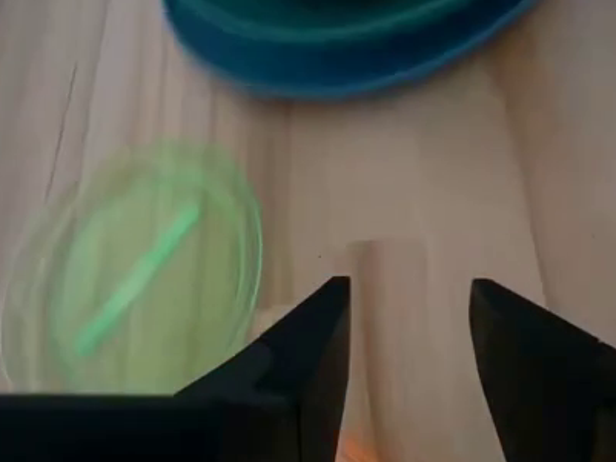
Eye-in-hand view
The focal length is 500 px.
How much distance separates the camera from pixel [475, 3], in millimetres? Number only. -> 228
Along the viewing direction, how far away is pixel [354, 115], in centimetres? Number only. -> 26.9
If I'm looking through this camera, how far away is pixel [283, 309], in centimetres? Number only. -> 24.6
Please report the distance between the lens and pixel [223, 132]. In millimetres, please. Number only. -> 300
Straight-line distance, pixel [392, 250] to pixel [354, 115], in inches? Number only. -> 3.2
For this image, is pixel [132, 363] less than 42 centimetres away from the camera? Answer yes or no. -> yes
